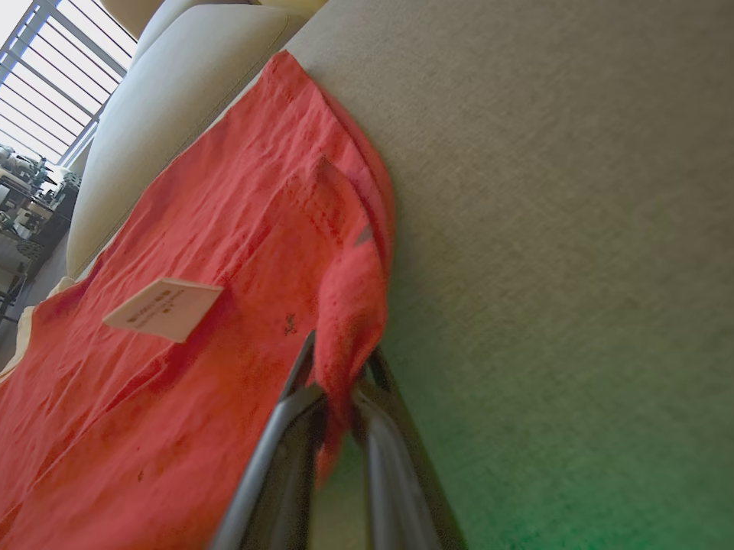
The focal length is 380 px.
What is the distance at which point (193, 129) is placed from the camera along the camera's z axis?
0.502 meters

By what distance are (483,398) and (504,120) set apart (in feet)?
0.289

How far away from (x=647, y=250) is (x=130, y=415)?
6.91 inches

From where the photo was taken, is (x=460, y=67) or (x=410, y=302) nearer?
(x=410, y=302)

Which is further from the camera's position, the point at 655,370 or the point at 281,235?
the point at 281,235

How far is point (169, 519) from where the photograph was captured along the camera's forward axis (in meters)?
0.110

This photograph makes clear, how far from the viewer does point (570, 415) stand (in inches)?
3.30

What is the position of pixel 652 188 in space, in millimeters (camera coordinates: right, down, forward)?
(67, -21, 93)

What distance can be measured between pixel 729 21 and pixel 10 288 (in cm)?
306.7

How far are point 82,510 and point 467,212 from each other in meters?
0.177

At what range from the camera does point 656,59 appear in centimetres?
10.6

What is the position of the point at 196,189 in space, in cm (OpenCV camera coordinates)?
(-9.2, -4.7, 19.7)

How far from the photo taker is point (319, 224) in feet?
0.406

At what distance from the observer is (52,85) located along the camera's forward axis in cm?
245.9

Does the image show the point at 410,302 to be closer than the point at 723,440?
No

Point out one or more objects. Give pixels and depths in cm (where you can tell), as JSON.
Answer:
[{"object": "red hem", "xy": [348, 320]}, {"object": "small white label", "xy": [164, 308], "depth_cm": 12.9}]

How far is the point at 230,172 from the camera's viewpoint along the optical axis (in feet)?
0.588

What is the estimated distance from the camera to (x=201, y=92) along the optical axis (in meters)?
0.525
